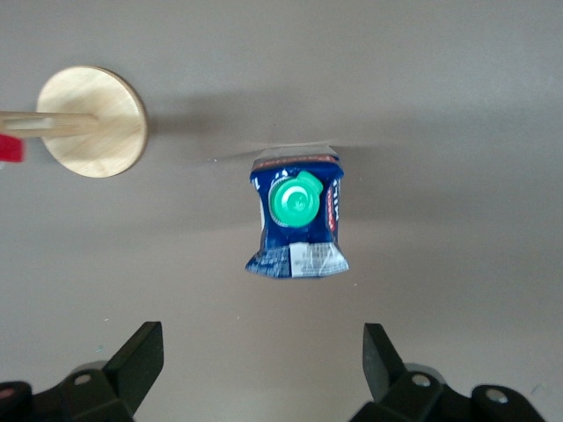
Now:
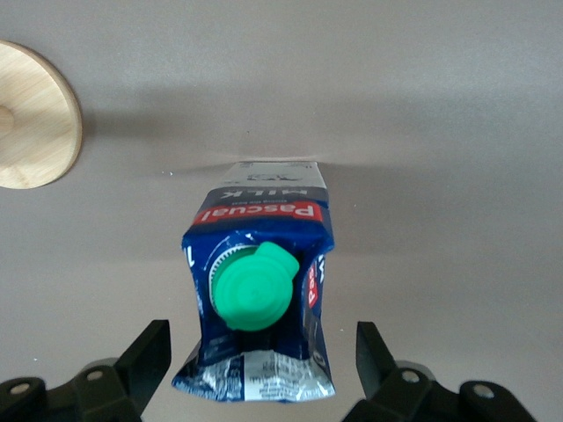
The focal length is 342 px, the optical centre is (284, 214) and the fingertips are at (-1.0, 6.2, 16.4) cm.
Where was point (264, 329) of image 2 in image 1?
[304, 225]
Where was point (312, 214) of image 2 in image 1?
[329, 159]
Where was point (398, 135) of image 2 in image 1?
[393, 122]
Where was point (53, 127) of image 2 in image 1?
[126, 128]
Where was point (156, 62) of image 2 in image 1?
[203, 75]
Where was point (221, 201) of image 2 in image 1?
[268, 159]
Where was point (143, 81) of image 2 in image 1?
[194, 90]
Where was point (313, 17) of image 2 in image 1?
[322, 35]
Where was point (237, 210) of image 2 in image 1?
[280, 161]
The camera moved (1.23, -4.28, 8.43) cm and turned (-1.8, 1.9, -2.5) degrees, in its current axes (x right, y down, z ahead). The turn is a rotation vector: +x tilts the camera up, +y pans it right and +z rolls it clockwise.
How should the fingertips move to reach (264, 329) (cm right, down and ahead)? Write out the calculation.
Same point in image 1: (304, 225)
Lens distortion: small
Corrected for the turn = (304, 225) rotated by (1.8, -1.9, 2.5) degrees = (292, 215)
Shift in y = 215 - 329 = -114 px
Pixels from centre = 215 - 214 = 1 px
Depth = (focal length * move down - pixels from centre * move ahead) / shift = (342 * (-4.28) - 1 * 8.43) / (-114) = (-1463.76 - 8.43) / (-114) = -1472.19 / (-114) = 12.9 cm
Right of the camera = (x - centre x) * depth / focal length = (264 - 284) * 12.9 / 342 = -0.8 cm
Down from the camera = (y - centre y) * depth / focal length = (329 - 214) * 12.9 / 342 = 4.3 cm
From the fingertips = (right, down, depth) - fingertips = (-0.8, 4.3, 12.9) - (-1.0, 6.2, 16.4) = (0.2, -1.9, -3.5) cm
Is that point where the fingertips would close? no
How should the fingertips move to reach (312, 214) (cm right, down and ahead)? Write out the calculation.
Same point in image 1: (329, 159)
Lens distortion: small
Corrected for the turn = (329, 159) rotated by (1.8, -1.9, 2.5) degrees = (320, 150)
Shift in y = 150 - 214 = -64 px
Pixels from centre = 150 - 214 = -64 px
Depth = (focal length * move down - pixels from centre * move ahead) / shift = (342 * (-4.28) - (-64) * 8.43) / (-64) = (-1463.76 - (-539.52)) / (-64) = -924.24 / (-64) = 14.4 cm
Right of the camera = (x - centre x) * depth / focal length = (312 - 284) * 14.4 / 342 = 1.2 cm
Down from the camera = (y - centre y) * depth / focal length = (214 - 214) * 14.4 / 342 = 0.0 cm
From the fingertips = (right, down, depth) - fingertips = (1.2, 0.0, 14.4) - (-1.0, 6.2, 16.4) = (2.2, -6.2, -2.0) cm
Is that point where the fingertips would close? no
